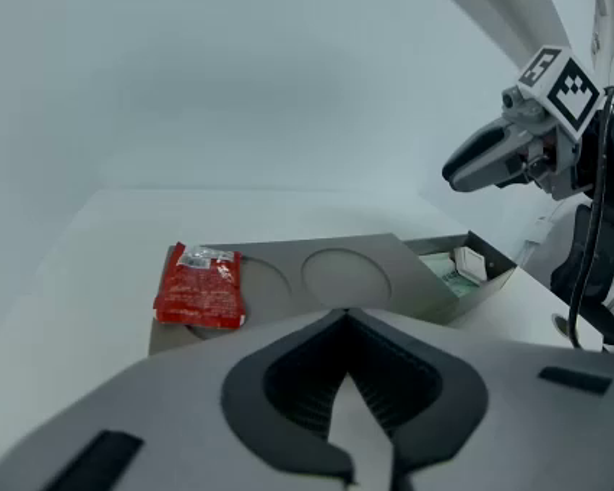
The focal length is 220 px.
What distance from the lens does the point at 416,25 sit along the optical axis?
294mm

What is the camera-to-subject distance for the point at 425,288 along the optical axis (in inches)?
7.49

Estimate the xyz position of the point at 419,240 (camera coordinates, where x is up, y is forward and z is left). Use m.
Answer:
(0.003, 0.292, -0.163)

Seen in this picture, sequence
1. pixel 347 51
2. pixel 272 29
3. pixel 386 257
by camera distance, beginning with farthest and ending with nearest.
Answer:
pixel 347 51, pixel 272 29, pixel 386 257

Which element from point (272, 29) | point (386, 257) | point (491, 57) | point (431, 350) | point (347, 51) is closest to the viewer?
point (431, 350)

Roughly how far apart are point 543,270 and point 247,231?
1.804 meters

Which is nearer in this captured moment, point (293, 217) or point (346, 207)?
point (293, 217)

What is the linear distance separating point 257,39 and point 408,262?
422mm

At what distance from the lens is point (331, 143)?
0.435 metres

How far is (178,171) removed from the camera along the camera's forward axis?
0.383 metres

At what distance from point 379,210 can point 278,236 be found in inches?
10.12

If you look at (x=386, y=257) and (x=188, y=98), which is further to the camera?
(x=188, y=98)

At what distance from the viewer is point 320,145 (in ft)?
1.414

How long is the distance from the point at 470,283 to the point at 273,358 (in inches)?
13.24

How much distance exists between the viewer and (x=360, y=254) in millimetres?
220

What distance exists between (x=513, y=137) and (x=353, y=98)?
0.336m

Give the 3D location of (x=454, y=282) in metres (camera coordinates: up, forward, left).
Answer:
(-0.063, 0.282, -0.214)

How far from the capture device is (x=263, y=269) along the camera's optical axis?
0.187 m

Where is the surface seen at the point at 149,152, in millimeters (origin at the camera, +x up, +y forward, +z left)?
(157, 345, 296)

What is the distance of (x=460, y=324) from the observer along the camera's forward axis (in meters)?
0.241

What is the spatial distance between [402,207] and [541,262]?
144.0 centimetres

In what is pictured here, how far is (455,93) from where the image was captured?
423 millimetres
